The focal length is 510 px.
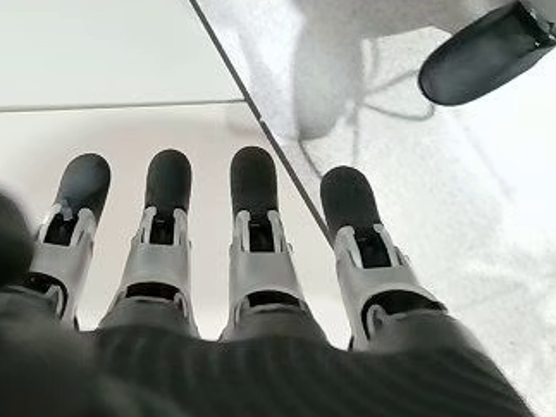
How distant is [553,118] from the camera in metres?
0.512

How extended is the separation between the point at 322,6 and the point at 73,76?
34.2cm

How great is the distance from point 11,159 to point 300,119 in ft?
1.287

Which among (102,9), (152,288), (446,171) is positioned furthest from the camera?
(446,171)

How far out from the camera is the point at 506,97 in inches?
20.42

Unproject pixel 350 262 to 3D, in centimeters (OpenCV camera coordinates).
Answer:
(1.5, 1.1, 11.6)

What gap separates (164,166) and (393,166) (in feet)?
1.407

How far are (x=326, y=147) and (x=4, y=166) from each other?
40.2 cm

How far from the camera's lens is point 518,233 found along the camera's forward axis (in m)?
0.536

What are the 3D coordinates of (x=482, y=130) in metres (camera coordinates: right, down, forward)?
(0.188, -0.075, 0.528)

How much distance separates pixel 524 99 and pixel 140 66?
0.356 meters

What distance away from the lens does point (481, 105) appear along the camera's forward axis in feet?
1.724

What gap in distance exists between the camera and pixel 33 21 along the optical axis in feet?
0.885

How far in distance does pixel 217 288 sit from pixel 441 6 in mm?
368

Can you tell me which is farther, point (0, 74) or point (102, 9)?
point (102, 9)

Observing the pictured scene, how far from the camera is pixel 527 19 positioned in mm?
472

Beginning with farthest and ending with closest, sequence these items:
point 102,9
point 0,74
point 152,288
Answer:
point 102,9 → point 0,74 → point 152,288

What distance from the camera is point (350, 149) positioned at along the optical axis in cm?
56.4

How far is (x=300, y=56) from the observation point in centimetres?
56.1

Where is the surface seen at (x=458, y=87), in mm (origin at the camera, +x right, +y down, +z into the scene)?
(163, -113, 510)

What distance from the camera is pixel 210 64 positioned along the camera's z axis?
466mm

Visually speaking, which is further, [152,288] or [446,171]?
[446,171]

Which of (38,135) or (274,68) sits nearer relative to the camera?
(38,135)
